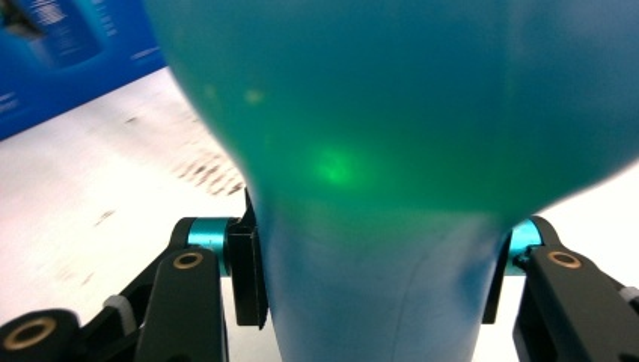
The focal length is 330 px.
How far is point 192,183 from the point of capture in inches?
11.24

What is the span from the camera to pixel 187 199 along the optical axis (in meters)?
0.271

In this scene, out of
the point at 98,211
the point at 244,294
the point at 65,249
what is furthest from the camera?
the point at 98,211

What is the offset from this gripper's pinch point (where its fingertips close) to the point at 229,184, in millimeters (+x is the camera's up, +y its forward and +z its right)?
(3, 170, -86)

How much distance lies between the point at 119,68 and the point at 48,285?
11.89 inches

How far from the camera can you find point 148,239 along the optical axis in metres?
0.243

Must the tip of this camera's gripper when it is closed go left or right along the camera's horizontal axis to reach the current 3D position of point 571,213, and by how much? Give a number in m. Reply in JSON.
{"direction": "right", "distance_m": 0.181}

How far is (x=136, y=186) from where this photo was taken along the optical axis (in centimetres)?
28.5

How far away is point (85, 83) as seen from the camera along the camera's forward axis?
1.286ft

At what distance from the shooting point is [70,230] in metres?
0.252

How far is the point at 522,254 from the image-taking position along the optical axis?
0.081m

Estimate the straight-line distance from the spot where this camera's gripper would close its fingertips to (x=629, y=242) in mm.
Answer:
236

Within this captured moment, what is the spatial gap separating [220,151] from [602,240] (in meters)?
0.313

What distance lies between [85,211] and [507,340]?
1.031 feet

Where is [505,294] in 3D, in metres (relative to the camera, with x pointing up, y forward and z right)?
(-0.070, 0.200, 0.115)

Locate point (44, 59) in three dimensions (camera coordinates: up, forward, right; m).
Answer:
(0.132, 0.354, -0.299)

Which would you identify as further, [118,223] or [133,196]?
[133,196]

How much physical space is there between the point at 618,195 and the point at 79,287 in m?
0.401

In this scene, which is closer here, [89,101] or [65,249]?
[65,249]

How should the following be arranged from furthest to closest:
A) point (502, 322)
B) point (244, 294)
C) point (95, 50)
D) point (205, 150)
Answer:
point (95, 50) > point (205, 150) > point (502, 322) > point (244, 294)

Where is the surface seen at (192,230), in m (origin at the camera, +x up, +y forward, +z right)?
(-0.013, 0.085, -0.033)

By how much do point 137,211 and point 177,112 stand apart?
15.2cm

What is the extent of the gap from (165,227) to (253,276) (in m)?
0.196

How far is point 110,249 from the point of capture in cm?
23.7

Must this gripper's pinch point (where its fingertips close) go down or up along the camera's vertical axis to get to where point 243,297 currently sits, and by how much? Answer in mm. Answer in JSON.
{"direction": "down", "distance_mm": 24}

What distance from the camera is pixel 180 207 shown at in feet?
0.870

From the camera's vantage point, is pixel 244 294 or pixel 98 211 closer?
pixel 244 294
